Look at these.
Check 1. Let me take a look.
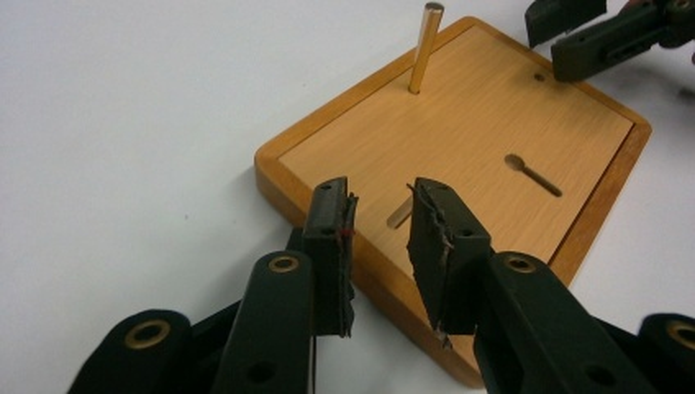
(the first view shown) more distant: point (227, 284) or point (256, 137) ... point (256, 137)
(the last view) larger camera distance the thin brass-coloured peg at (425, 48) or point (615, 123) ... point (615, 123)
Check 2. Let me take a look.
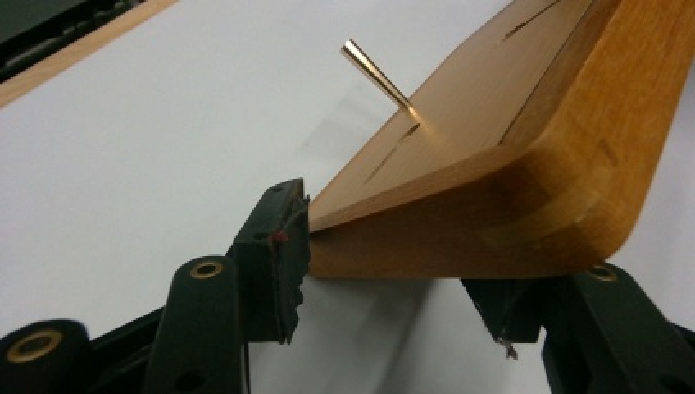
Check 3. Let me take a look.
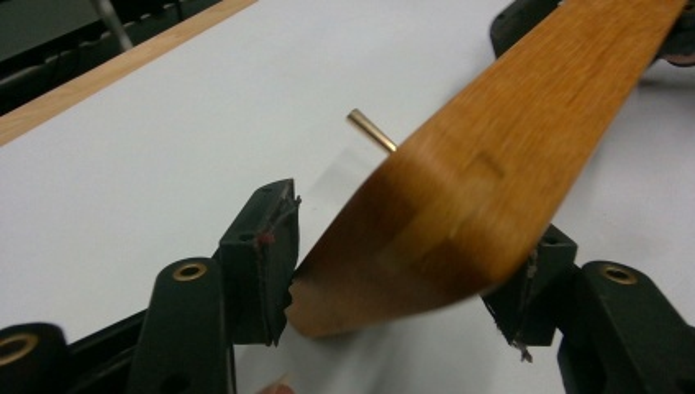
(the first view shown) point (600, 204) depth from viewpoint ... 15 centimeters
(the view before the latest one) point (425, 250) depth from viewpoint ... 7 centimeters
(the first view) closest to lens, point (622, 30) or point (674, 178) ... point (622, 30)
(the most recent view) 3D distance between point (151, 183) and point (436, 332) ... 18 centimeters
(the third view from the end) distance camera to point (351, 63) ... 21 centimeters
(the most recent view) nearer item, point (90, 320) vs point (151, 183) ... point (90, 320)
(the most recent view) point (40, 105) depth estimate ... 31 centimeters
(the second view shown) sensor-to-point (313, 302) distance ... 14 centimeters
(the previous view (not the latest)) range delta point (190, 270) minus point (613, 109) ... 2 centimeters
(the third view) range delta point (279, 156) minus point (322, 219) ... 4 centimeters
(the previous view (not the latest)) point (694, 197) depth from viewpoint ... 15 centimeters
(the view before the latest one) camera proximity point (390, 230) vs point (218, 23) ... point (390, 230)
